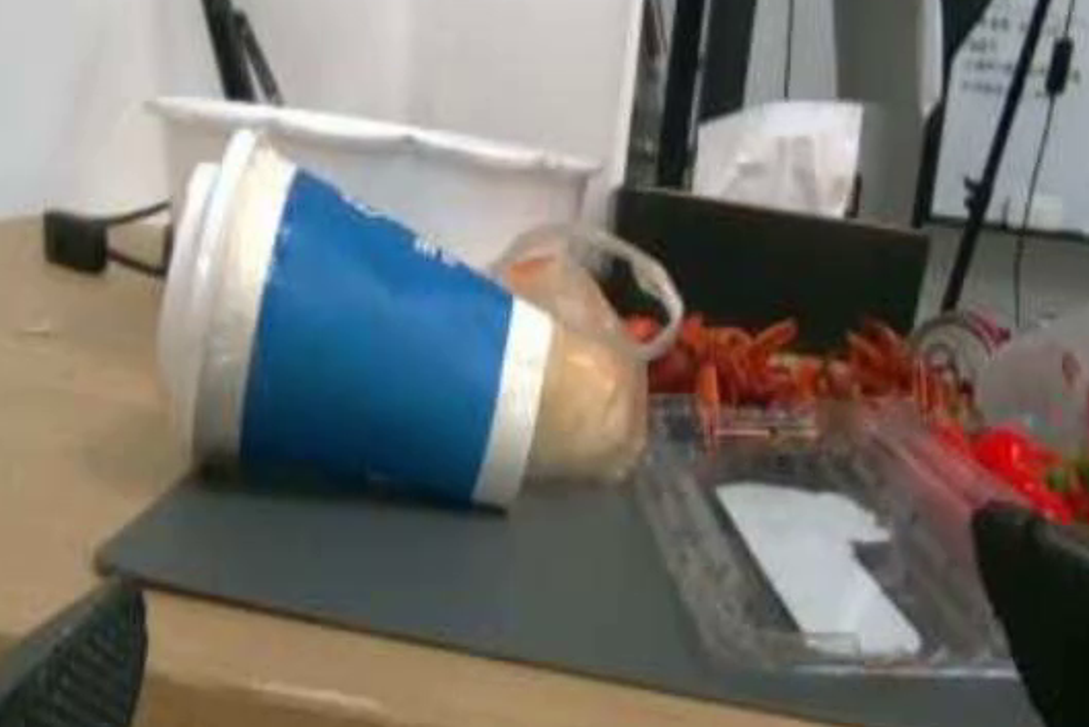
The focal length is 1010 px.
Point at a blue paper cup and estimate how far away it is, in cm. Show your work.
Pixel: (336, 349)
Edges: (167, 287), (546, 356)
Apparent size = sqrt((546 - 167)**2 + (356 - 287)**2) = 385 px
True size ~ 12.3 cm
Depth = focal length * true size / apparent size = 1010 * 12.3 / 385 = 32.3 cm
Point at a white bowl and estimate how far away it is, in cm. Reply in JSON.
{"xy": [472, 194], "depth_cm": 41.2}
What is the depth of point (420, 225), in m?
0.410
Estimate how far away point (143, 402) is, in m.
0.411
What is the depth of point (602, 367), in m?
0.375
